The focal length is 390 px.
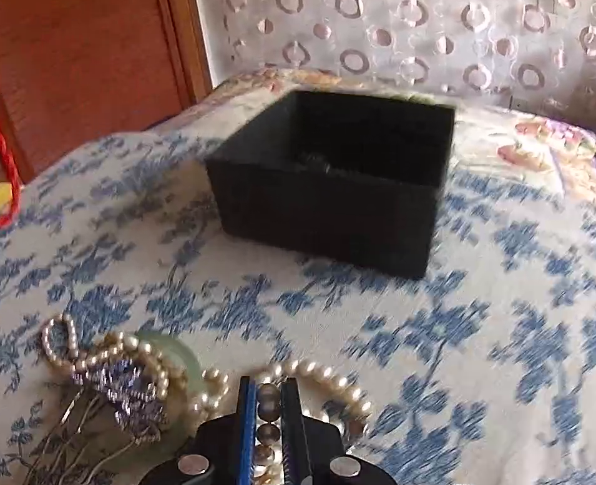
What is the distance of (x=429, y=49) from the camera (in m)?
1.715

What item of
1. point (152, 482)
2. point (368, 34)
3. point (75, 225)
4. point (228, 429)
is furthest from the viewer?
point (368, 34)

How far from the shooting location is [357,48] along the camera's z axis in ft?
6.096

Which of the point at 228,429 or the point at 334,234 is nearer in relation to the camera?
the point at 228,429

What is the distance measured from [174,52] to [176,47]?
0.071 feet

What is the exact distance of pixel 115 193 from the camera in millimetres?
307

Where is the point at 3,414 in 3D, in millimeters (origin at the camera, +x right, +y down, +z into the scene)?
(-158, 87, 146)

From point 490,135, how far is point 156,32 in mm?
1094

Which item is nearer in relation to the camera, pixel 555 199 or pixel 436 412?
pixel 436 412

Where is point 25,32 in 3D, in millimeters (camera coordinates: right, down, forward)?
(-644, -555, 668)

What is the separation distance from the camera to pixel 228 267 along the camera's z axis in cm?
21.9

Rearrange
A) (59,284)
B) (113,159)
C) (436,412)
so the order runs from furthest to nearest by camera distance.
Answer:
(113,159), (59,284), (436,412)

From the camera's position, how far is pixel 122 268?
228mm

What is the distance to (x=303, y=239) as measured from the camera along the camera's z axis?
21.6 centimetres

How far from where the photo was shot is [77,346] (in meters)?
0.180

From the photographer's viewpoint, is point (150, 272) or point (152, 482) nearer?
point (152, 482)

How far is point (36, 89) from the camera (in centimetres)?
75.3

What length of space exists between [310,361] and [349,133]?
0.616 ft

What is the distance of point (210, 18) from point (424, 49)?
48.55 inches

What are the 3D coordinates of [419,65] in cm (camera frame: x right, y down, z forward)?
(63.8, -93.4, 178.9)

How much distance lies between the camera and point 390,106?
0.878ft

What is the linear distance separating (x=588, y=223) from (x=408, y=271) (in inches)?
6.71

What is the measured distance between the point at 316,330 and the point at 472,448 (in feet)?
0.299
